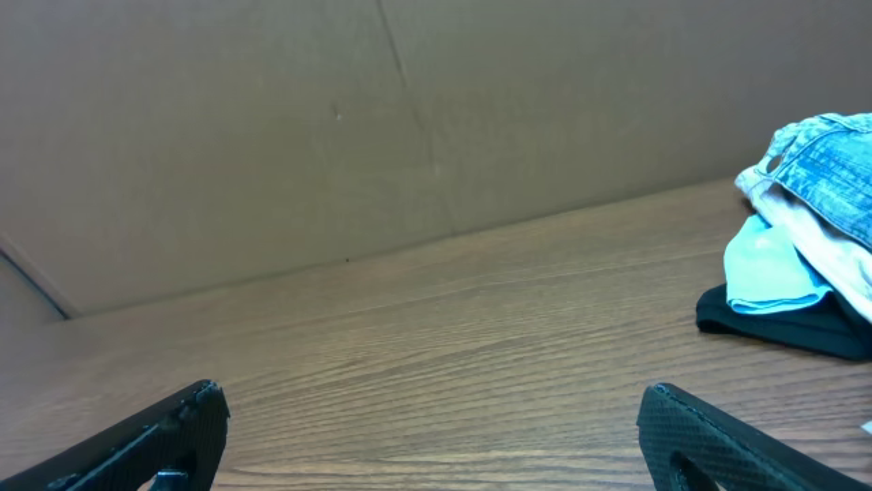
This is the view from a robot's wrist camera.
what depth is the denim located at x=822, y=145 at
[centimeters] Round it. About 35 centimeters.
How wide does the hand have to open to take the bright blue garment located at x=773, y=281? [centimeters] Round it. About 6 centimeters.
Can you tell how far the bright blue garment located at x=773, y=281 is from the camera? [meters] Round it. About 0.32 meters.
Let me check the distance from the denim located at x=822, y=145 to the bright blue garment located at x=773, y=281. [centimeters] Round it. About 13 centimeters.
